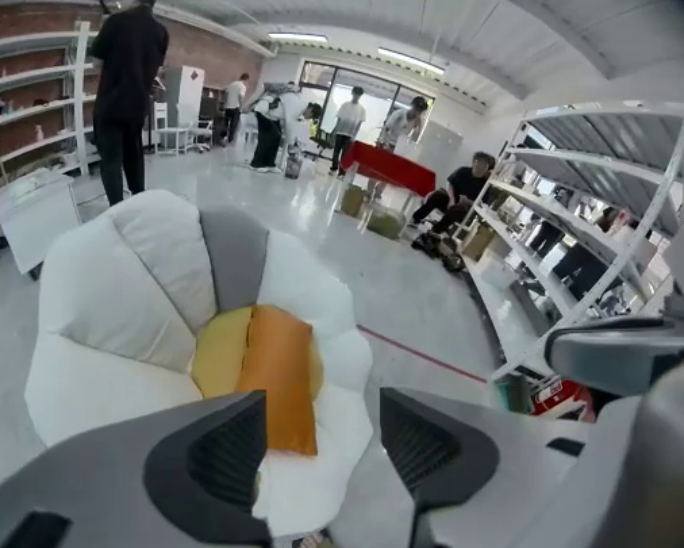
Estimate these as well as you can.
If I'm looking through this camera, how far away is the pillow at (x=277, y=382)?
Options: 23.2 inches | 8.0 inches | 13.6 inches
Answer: 13.6 inches
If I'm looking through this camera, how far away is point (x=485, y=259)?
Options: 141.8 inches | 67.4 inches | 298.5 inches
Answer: 67.4 inches
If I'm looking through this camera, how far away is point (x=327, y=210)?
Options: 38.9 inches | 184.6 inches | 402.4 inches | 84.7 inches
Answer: 84.7 inches
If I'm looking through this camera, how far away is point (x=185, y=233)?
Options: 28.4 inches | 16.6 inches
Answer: 16.6 inches
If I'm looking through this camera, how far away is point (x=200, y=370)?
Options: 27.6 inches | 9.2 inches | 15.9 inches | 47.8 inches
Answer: 15.9 inches
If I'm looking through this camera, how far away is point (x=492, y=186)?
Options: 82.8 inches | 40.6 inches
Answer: 82.8 inches
